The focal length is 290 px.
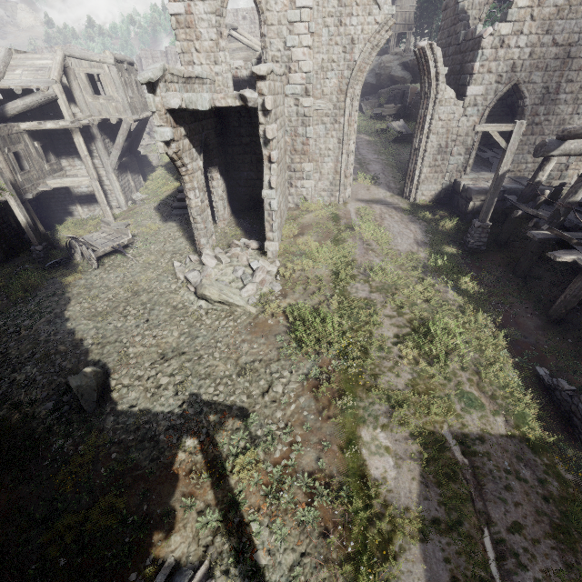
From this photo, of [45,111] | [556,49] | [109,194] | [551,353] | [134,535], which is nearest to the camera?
[134,535]

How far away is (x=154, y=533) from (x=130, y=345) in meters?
5.43

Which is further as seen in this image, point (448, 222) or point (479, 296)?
point (448, 222)

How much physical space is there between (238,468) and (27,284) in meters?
12.7

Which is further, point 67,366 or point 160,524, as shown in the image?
point 67,366

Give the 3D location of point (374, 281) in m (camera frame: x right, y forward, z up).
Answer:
(3.15, 11.02, 0.36)

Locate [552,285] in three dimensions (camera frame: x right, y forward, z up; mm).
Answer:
(9532, 10609, 182)

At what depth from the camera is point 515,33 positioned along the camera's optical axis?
12102 mm

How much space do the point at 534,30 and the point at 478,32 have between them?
2.05m

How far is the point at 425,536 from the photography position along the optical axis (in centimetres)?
532

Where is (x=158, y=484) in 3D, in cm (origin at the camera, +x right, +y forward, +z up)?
(-285, 628, -417)

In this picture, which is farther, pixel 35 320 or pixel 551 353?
pixel 35 320

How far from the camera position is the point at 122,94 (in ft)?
53.7

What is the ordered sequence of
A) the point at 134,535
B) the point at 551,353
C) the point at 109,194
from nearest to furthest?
the point at 134,535 < the point at 551,353 < the point at 109,194

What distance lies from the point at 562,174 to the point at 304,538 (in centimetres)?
1972

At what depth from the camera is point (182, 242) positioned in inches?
573

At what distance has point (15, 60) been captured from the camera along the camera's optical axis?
47.4ft

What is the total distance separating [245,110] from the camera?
14.0m

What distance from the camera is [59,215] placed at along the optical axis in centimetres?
1906

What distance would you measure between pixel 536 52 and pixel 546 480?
53.5ft

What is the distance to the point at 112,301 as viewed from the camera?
11.3m

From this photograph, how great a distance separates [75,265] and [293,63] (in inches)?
540

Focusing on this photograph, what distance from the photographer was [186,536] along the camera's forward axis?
18.3 ft
